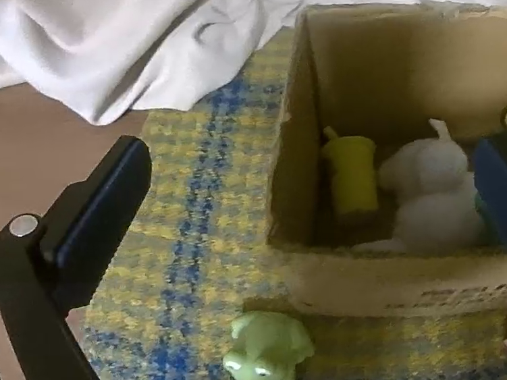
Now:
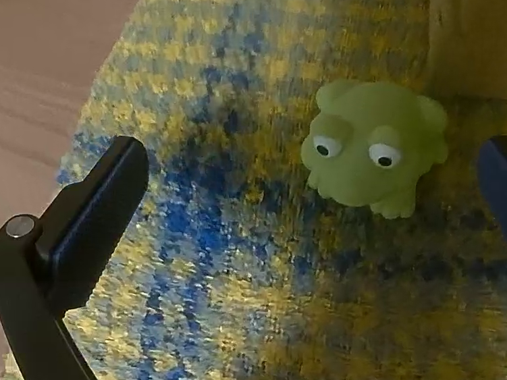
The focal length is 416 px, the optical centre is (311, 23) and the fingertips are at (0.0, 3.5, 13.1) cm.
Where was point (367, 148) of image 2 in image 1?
[253, 368]
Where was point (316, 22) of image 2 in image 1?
[233, 259]
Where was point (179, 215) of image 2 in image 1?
out of view
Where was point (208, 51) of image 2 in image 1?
[164, 278]
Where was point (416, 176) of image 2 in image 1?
[291, 369]
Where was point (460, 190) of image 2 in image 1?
[324, 371]
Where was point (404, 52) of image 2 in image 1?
[289, 284]
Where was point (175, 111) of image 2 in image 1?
[148, 318]
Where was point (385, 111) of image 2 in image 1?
[269, 337]
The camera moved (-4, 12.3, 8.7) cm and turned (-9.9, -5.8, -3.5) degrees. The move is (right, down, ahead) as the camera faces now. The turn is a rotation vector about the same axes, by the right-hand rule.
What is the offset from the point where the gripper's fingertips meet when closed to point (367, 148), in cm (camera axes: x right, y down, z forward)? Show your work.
Match in image 1: (253, 368)
Lens distortion: too large to triangulate
Estimated depth ≈ 11.9 cm
Right of the camera ≈ 1.7 cm
Down from the camera ≈ 3.7 cm
From the fingertips = (right, down, depth) - fingertips = (1.7, 3.7, 11.9) - (0.0, 3.5, 13.1) = (1.7, 0.2, -1.2) cm
If I closed now, would that point be between the fingertips? yes
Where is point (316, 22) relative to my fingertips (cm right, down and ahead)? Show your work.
Match in image 1: (233, 259)
Lens distortion: too large to triangulate
Estimated depth ≈ 21.1 cm
Right of the camera = (x - centre x) · depth / focal length = (316 - 311) · 21.1 / 416 = 0.3 cm
Down from the camera = (y - centre y) · depth / focal length = (22 - 23) · 21.1 / 416 = -0.1 cm
From the fingertips = (right, down, depth) - fingertips = (0.3, -0.1, 21.1) - (0.0, 3.5, 13.1) = (0.3, -3.6, 8.0) cm
If I closed now, would that point be between the fingertips? no
